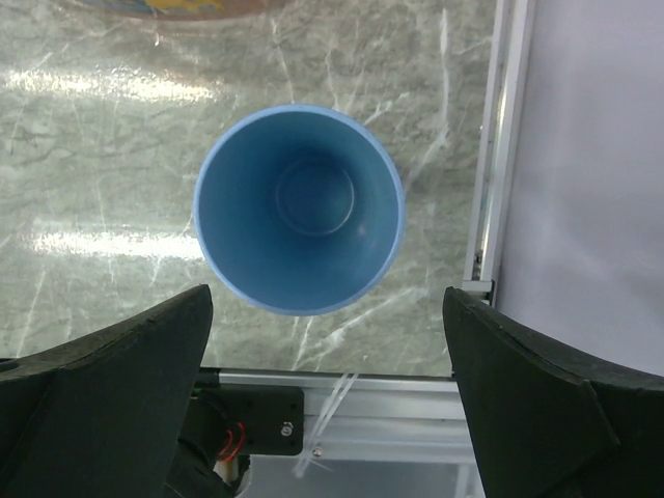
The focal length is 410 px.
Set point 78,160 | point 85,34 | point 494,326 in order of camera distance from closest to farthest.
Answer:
point 494,326 < point 85,34 < point 78,160

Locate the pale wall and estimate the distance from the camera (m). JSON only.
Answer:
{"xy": [602, 156], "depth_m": 0.265}

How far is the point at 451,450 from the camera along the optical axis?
0.398 metres

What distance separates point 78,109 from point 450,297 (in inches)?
13.06

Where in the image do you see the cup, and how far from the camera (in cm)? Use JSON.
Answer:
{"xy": [299, 208], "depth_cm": 29.8}

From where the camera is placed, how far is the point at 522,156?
0.351 meters

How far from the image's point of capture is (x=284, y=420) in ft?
1.251

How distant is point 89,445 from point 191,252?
28.5 centimetres

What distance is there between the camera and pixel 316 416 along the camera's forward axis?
0.389 m

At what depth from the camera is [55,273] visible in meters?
0.355

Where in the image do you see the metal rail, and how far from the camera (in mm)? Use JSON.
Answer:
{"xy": [363, 384], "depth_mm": 381}

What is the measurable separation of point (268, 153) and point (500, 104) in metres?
0.214

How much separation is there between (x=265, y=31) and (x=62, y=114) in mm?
176

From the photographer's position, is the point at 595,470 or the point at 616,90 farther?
the point at 616,90

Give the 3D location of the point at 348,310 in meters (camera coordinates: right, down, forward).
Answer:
(0.007, 0.057, 0.365)

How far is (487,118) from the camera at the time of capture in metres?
0.330

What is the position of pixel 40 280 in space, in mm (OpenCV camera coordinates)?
(-264, 30, 357)

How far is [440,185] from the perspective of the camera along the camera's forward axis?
0.340 m

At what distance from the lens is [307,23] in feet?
1.018

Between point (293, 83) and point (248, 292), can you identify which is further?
point (293, 83)
